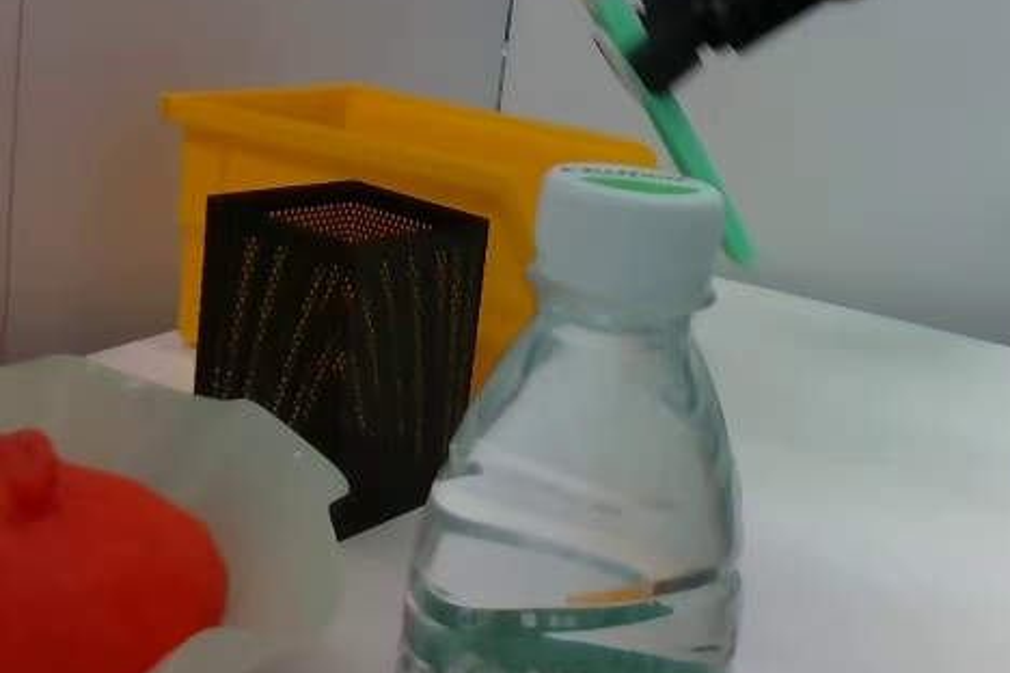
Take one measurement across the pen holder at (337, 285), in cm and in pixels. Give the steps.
Actual span ≈ 9.6 cm
Edge pixels: (197, 348), (470, 369)
Span in pixels = sqrt((470 - 197)^2 + (369 - 348)^2) = 274 px
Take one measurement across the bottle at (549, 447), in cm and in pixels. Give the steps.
Actual span ≈ 4.7 cm
Edge pixels: (452, 447), (728, 447)
Span in pixels = 728 - 452 = 276 px
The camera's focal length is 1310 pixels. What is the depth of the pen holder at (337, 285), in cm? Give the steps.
Depth = focal length * actual span / span in pixels = 1310 * 9.6 / 274 = 45.9 cm
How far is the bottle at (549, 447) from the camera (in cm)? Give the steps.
Depth = focal length * actual span / span in pixels = 1310 * 4.7 / 276 = 22.3 cm
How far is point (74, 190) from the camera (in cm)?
61.9
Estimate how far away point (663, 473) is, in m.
0.21
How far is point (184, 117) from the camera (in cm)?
58.5
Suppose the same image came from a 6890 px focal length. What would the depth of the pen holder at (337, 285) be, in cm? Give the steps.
Depth = focal length * actual span / span in pixels = 6890 * 9.6 / 274 = 241.4 cm
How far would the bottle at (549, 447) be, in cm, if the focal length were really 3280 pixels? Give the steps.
Depth = focal length * actual span / span in pixels = 3280 * 4.7 / 276 = 55.9 cm
